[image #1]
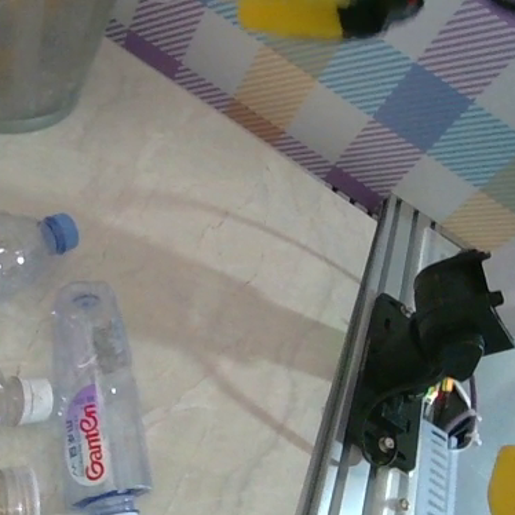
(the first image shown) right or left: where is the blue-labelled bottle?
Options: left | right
left
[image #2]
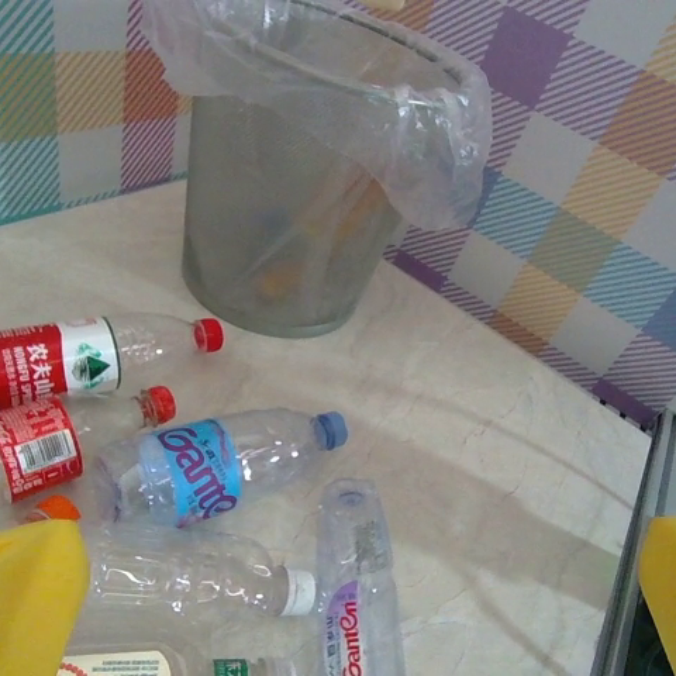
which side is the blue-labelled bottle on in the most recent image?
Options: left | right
left
